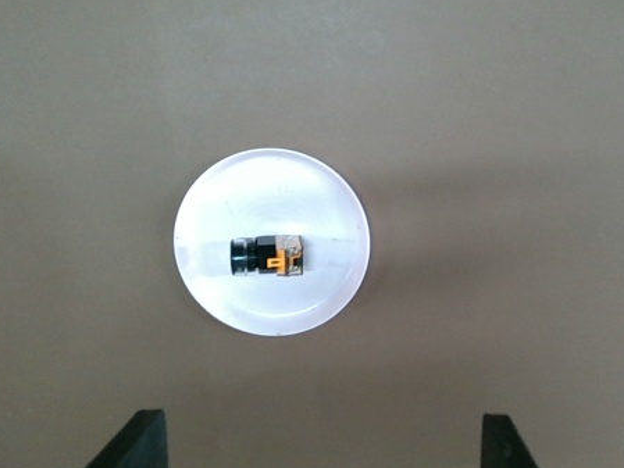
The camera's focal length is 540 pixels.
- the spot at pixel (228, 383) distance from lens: 23 inches.
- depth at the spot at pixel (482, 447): 6 inches.
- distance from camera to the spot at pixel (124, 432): 5 inches.
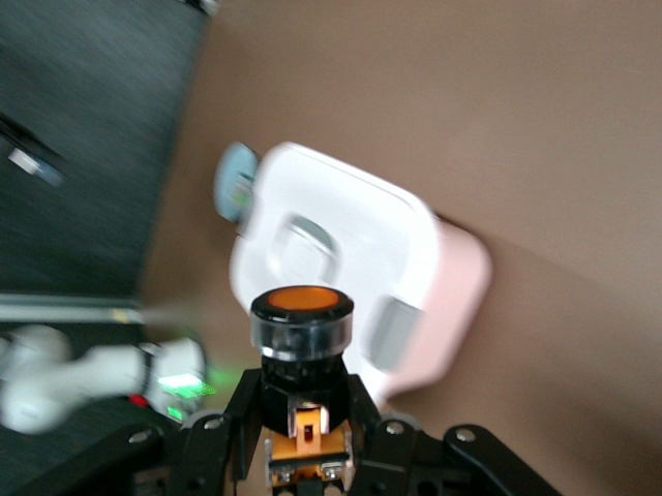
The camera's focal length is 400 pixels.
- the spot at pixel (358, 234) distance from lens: 16 inches.
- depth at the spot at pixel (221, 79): 47 inches.
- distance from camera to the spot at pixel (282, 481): 5 inches.
